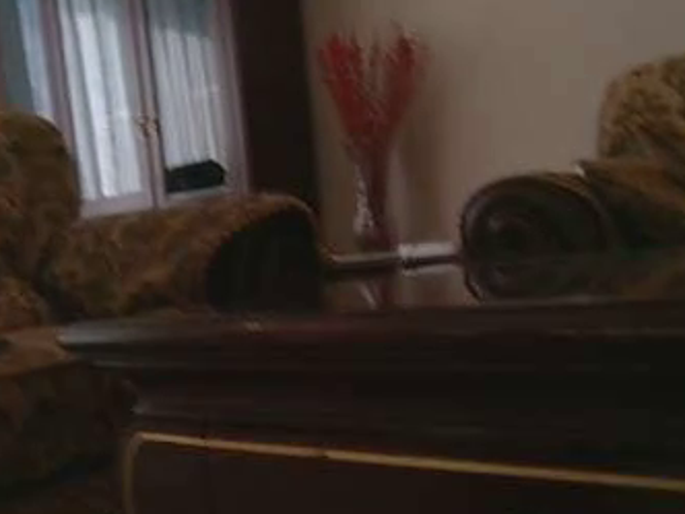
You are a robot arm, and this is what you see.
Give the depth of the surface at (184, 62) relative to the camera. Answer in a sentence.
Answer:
That's 300 centimetres.
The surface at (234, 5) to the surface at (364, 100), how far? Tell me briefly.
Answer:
~55 centimetres
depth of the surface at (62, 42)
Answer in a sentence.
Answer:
That's 334 centimetres.
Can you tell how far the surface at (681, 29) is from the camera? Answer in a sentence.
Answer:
I'd say 240 centimetres.
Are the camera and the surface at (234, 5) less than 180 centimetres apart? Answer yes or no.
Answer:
no
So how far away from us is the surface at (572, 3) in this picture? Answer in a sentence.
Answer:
The surface at (572, 3) sits about 257 centimetres away.
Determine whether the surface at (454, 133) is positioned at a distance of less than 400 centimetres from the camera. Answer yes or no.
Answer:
yes
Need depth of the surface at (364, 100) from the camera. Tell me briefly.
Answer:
Somewhere near 279 centimetres.
